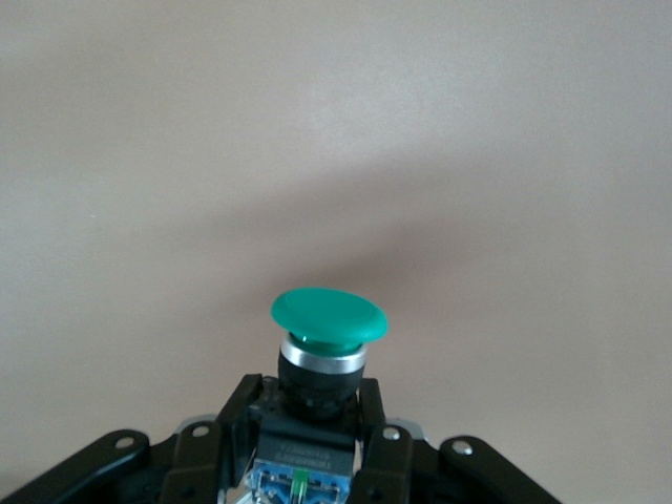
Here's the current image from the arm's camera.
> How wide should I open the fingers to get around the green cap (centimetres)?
3.9 cm
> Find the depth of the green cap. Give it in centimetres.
13.2 cm
